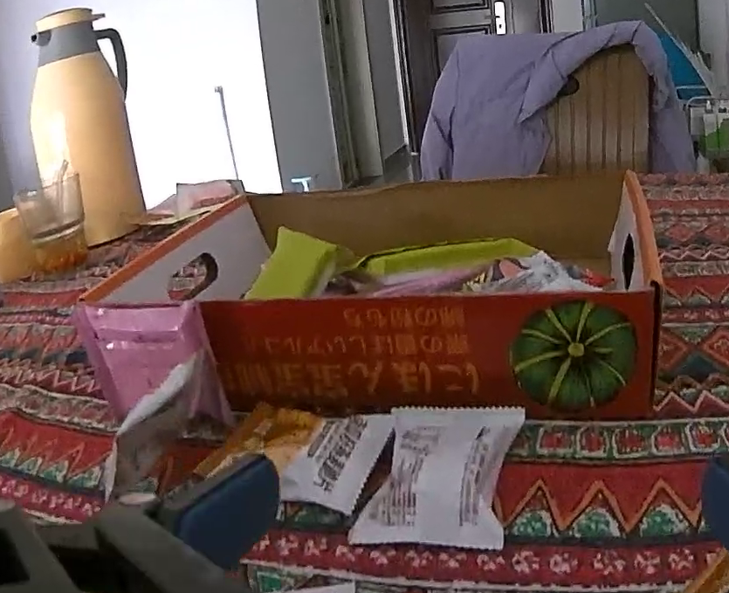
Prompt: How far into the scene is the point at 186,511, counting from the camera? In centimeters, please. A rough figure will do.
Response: about 10 cm

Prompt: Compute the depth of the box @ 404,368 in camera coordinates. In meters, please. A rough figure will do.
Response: about 0.32 m

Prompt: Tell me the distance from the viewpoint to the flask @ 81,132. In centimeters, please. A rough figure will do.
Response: about 77 cm

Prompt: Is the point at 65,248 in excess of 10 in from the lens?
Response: yes

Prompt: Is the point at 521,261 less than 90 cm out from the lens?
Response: yes

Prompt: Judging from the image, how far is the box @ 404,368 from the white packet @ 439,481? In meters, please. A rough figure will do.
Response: about 0.08 m

